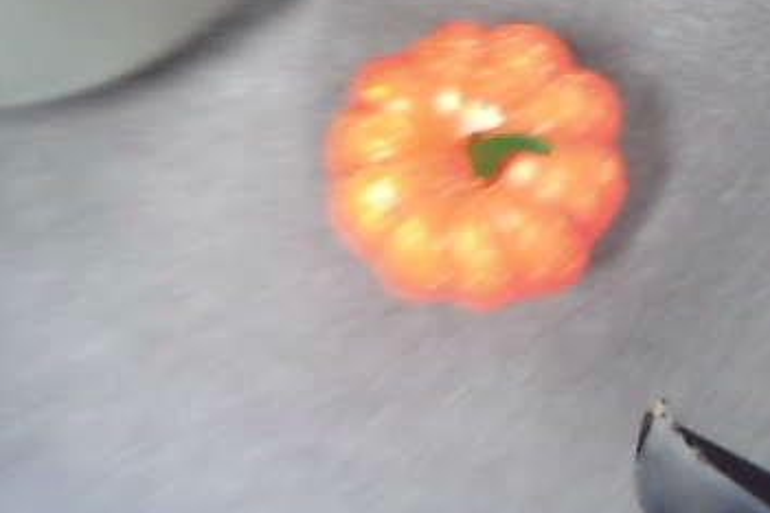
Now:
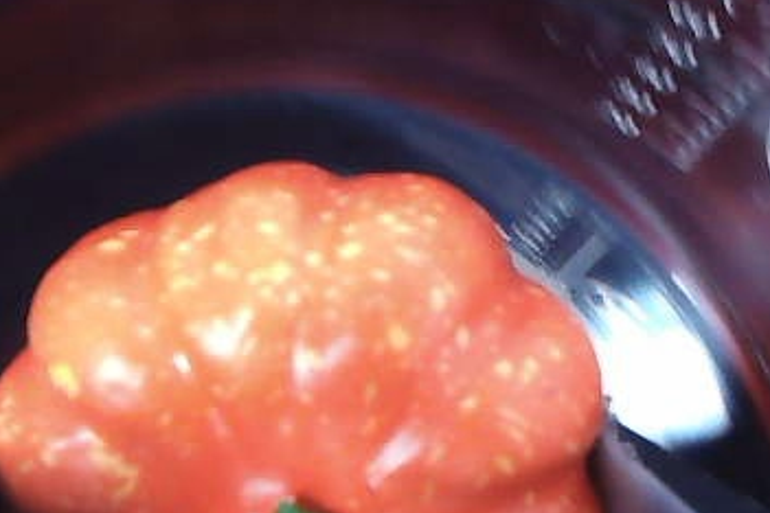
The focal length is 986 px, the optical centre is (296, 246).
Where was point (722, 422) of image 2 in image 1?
out of view
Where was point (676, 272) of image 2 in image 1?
out of view
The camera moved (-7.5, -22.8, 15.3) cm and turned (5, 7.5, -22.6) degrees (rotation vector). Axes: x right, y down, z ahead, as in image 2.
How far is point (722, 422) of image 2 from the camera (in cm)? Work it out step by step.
In image 1: out of view, so can't triangulate
Depth by eye ≈ 18.2 cm
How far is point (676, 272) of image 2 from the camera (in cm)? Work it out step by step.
In image 1: out of view, so can't triangulate
Depth by eye ≈ 18.3 cm
